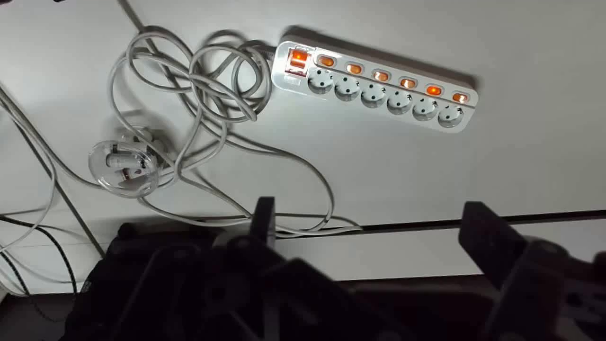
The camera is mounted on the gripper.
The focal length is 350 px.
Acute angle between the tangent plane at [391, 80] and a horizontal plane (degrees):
3
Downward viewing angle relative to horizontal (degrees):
56
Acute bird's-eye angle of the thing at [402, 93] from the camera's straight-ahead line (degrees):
81
